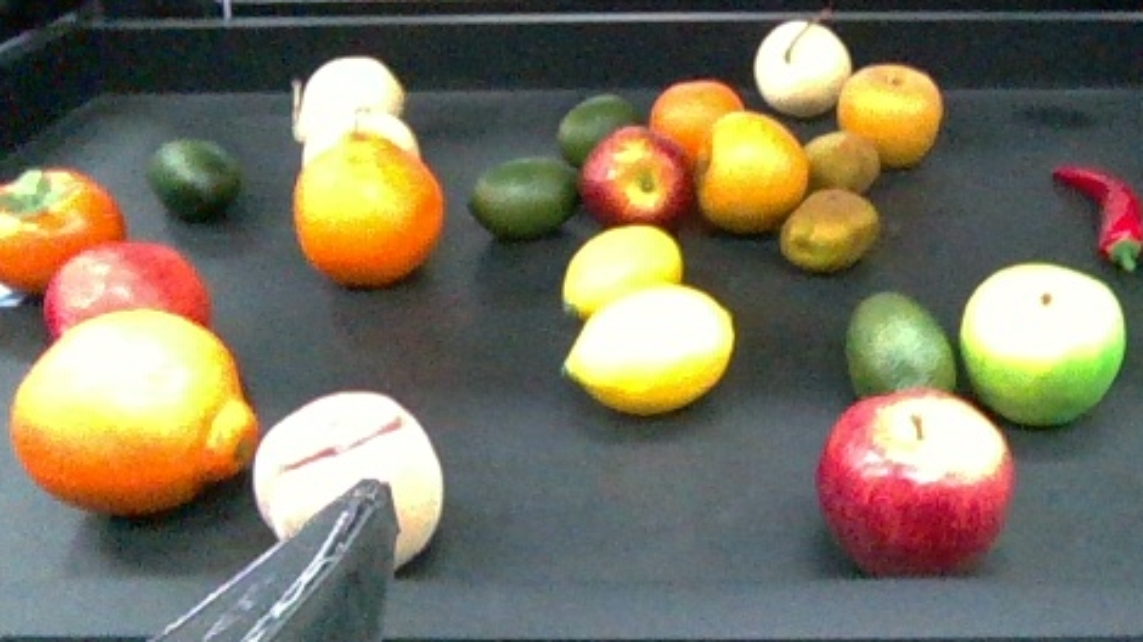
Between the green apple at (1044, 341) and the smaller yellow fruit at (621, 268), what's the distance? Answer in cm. About 24.9 cm.
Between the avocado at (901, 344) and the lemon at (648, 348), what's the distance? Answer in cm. About 13.6 cm.
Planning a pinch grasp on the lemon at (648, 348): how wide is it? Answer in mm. About 80 mm.
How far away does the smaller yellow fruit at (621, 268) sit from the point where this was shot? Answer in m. About 0.595 m.
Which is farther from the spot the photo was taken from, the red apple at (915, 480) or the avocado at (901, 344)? The avocado.
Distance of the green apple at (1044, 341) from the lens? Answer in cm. About 49.9 cm.
